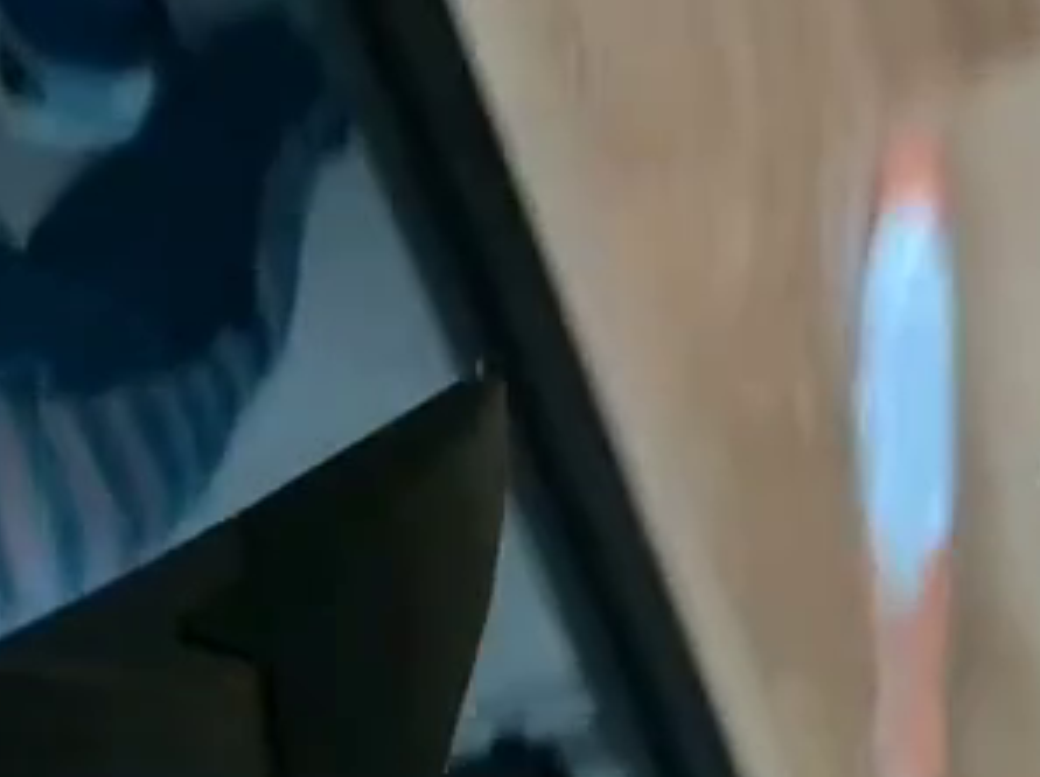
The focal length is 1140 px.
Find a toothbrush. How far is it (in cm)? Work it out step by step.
Position in the image: (901, 372)
Opposite edges: (863, 495), (954, 495)
Apparent size = 954 - 863 = 91 px
True size ≈ 1.4 cm
Distance from the camera = focal length * true size / apparent size = 1140 * 1.4 / 91 = 17.5 cm
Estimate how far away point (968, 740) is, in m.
0.189
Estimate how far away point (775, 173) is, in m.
0.167
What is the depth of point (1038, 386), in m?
0.172
